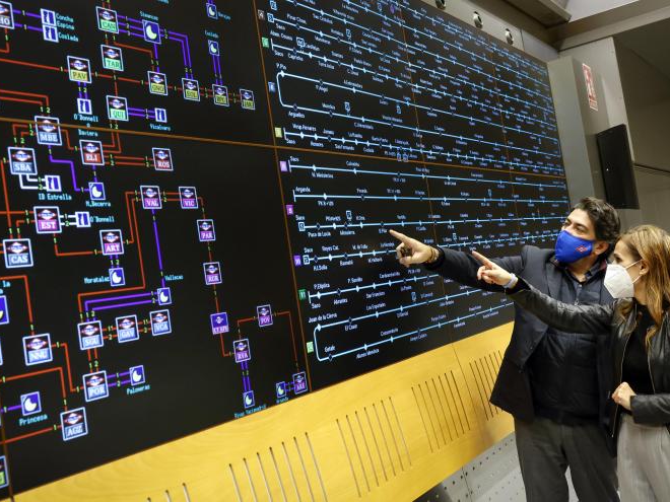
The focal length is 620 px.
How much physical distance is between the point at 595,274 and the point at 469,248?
0.78 metres

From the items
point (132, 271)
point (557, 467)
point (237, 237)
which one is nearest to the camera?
point (132, 271)

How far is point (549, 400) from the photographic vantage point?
9.45 ft

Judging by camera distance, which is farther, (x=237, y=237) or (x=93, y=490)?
(x=237, y=237)

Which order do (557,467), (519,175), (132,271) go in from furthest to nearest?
(519,175)
(557,467)
(132,271)

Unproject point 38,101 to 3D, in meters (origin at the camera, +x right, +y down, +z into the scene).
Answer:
(-0.82, -0.41, 1.69)

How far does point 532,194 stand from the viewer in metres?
4.49

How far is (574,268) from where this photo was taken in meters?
3.06

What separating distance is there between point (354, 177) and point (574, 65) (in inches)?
130

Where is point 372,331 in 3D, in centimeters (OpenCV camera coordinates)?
(16, 36, 277)

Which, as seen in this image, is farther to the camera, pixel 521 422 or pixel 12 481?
pixel 521 422

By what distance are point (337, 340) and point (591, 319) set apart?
1.07 m

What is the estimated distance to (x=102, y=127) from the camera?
72.0 inches

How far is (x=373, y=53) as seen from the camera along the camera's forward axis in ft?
10.2

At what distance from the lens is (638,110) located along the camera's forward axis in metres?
6.50

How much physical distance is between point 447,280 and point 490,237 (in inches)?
24.6

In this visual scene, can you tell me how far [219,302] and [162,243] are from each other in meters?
0.29

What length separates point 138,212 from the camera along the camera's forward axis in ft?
6.20

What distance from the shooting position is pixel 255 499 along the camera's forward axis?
80.4 inches

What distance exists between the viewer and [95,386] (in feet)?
5.56

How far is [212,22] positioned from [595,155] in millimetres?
4020

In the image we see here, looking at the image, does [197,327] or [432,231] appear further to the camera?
[432,231]

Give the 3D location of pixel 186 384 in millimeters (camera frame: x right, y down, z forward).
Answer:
(-465, 418, 1929)
